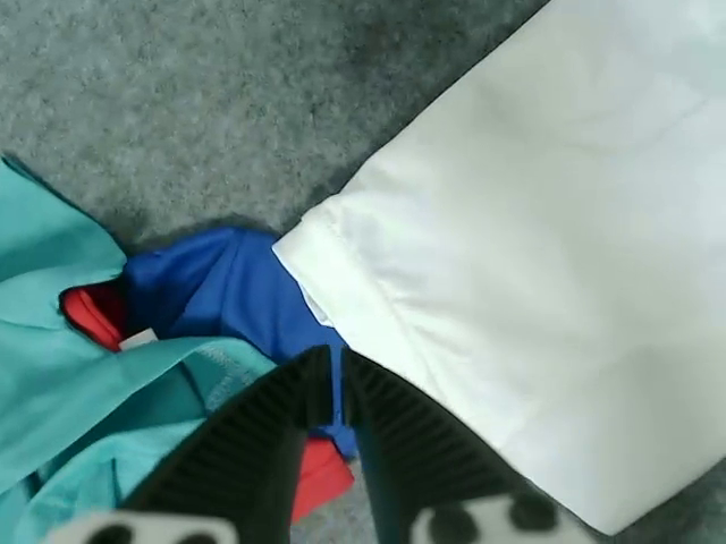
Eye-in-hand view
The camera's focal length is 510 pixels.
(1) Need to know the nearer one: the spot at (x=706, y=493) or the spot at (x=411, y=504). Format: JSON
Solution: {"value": "spot at (x=411, y=504)"}
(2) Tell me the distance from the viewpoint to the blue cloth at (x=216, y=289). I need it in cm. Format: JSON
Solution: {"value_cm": 23.8}
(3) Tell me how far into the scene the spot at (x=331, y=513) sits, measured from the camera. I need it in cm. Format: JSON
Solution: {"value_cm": 27.0}
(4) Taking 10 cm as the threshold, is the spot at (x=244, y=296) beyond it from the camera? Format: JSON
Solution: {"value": true}
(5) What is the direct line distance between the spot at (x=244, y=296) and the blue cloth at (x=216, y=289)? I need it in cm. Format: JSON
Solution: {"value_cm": 1.4}
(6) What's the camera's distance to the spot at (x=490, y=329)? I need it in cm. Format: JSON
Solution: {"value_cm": 23.7}
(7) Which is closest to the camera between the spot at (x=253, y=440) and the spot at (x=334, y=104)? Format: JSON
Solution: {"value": "spot at (x=253, y=440)"}
